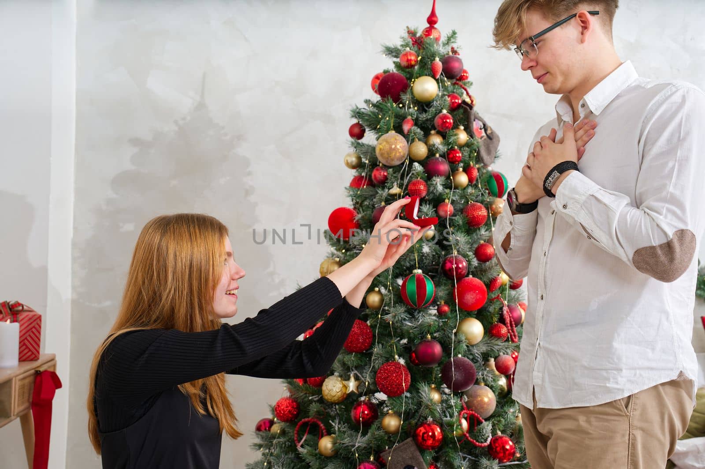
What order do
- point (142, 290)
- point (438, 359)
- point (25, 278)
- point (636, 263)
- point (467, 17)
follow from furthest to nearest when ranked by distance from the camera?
1. point (467, 17)
2. point (25, 278)
3. point (438, 359)
4. point (142, 290)
5. point (636, 263)

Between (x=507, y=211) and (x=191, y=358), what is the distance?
30.4 inches

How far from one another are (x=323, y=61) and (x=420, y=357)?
1.82m

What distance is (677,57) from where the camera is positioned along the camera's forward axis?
3000mm

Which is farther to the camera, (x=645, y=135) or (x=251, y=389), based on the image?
(x=251, y=389)

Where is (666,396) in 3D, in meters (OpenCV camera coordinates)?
(0.56, 0.29, 0.98)

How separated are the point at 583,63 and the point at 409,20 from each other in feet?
6.40

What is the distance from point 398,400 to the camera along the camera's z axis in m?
1.75

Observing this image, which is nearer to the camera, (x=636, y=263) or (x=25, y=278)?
(x=636, y=263)

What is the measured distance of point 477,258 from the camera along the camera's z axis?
6.16 feet

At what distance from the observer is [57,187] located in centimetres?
266

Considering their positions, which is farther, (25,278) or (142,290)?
(25,278)

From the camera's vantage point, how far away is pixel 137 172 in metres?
2.79

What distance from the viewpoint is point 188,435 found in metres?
1.16

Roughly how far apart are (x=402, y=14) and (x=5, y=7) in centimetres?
189

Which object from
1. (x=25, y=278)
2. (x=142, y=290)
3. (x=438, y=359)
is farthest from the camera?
(x=25, y=278)

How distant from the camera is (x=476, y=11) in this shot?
9.75 feet

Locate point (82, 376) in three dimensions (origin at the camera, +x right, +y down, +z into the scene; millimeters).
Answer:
(-1360, 716, 2734)

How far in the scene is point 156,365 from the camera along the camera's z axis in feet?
3.48

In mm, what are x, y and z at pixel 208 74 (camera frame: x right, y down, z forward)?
(-761, -843, 2865)

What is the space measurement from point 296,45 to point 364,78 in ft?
1.32

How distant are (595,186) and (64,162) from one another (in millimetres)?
2531

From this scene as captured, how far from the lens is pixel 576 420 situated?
101 centimetres
